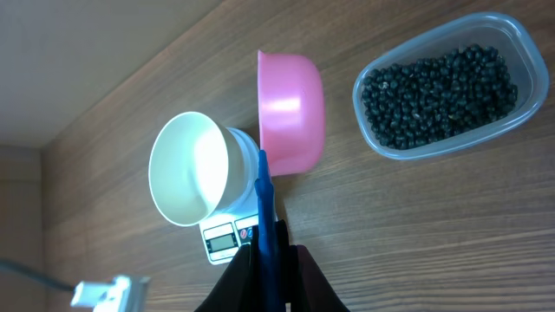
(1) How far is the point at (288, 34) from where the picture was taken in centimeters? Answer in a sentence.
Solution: The z-distance from the camera to the point at (288, 34) is 46.0 cm.
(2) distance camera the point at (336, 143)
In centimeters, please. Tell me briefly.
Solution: The camera depth at the point at (336, 143) is 40.1 cm.
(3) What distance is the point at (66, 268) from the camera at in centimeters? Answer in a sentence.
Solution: From where the picture was taken, the point at (66, 268) is about 77.3 cm away.
